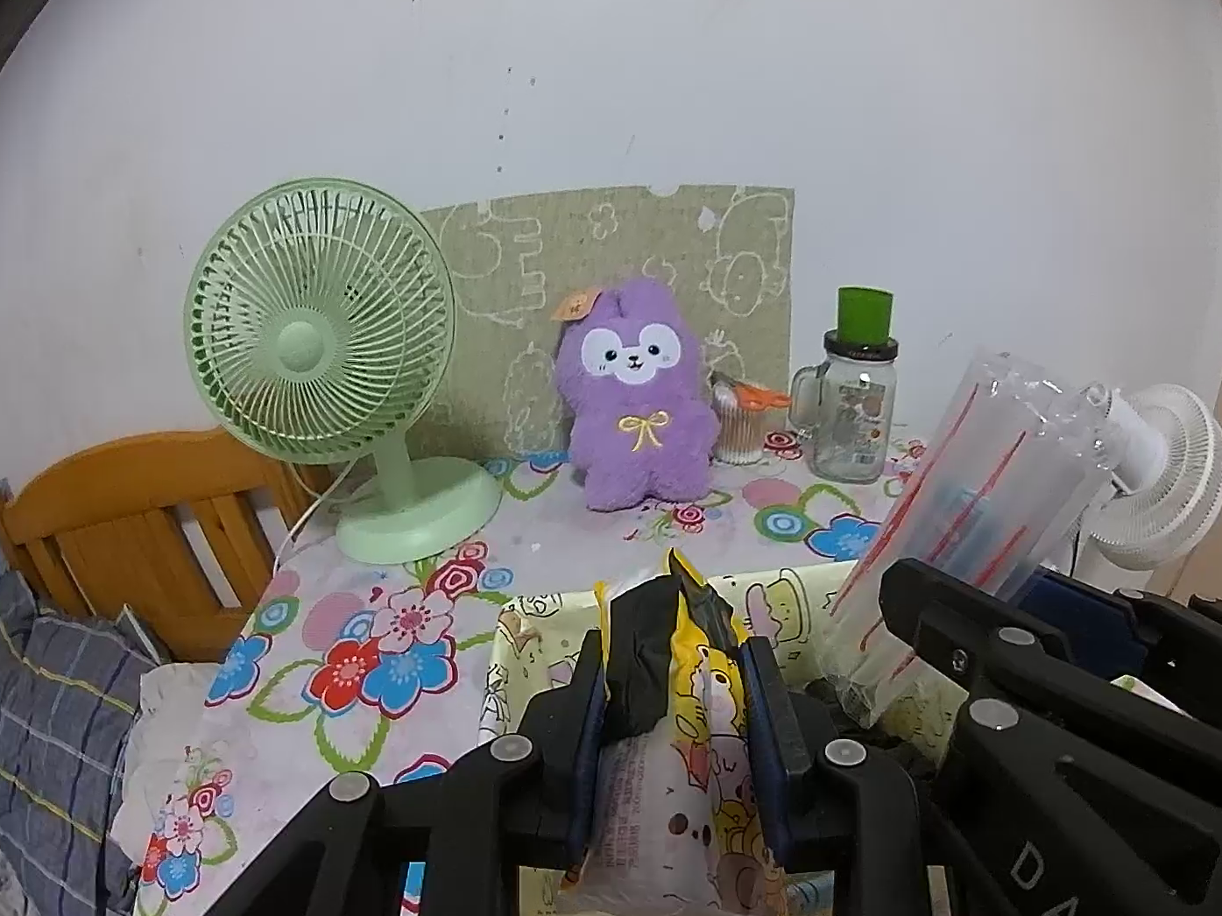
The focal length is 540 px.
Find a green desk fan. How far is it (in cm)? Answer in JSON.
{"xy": [318, 306], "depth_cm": 27.5}
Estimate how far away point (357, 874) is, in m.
0.05
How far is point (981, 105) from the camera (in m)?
0.44
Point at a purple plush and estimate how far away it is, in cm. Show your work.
Pixel: (645, 432)
Edges: (569, 406), (700, 383)
Apparent size = sqrt((700 - 569)**2 + (406 - 383)**2) = 133 px
Real size ~ 12.2 cm
Depth = focal length * real size / apparent size = 540 * 12.2 / 133 = 49.5 cm
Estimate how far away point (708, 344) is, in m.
0.57
